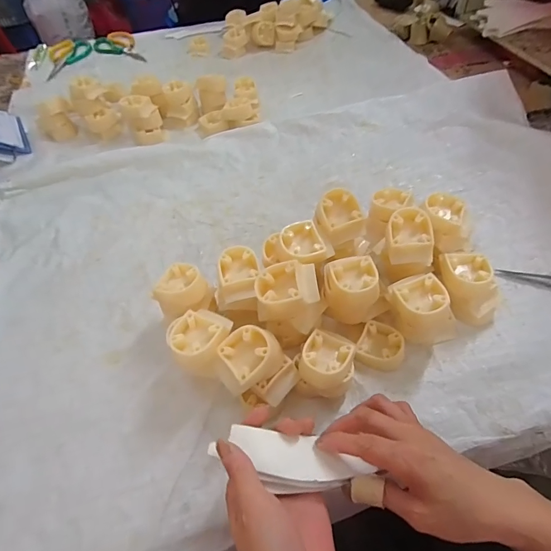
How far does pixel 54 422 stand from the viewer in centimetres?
40.0

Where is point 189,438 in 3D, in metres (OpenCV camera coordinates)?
(-0.087, 0.165, 0.379)

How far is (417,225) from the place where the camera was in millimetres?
413

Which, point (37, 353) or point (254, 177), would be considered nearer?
point (37, 353)

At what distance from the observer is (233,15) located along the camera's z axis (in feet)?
3.29

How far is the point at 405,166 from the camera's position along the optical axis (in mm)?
629

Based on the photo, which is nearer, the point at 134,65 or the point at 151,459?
the point at 151,459

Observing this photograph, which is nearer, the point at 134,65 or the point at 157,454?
the point at 157,454

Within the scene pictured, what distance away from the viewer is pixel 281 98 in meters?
0.77

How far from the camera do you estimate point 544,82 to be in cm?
70.8

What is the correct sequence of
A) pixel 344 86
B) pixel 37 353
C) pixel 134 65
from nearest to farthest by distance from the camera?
pixel 37 353
pixel 344 86
pixel 134 65

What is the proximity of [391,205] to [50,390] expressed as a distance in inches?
18.45

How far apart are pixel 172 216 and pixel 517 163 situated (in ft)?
1.81

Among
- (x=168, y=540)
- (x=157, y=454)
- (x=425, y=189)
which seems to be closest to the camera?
(x=168, y=540)

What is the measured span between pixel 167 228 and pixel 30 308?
0.692 feet

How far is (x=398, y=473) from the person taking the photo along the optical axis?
265mm

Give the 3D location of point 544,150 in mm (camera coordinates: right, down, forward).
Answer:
(415, -192, 576)

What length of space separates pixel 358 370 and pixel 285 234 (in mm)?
170

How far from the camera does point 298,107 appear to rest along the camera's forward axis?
765 mm

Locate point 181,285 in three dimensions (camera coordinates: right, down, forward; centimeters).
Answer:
(-10.2, 1.1, 40.6)

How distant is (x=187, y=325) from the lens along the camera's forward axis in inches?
15.06

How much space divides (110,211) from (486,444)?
1.963 ft

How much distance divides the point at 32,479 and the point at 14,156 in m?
0.61
